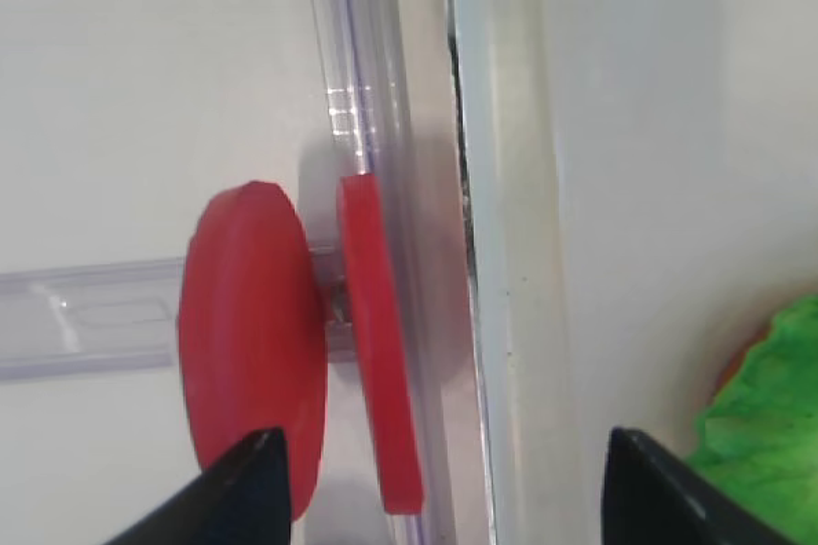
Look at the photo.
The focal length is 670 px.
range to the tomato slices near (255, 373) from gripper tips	4 centimeters.
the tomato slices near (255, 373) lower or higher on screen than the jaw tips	Higher.
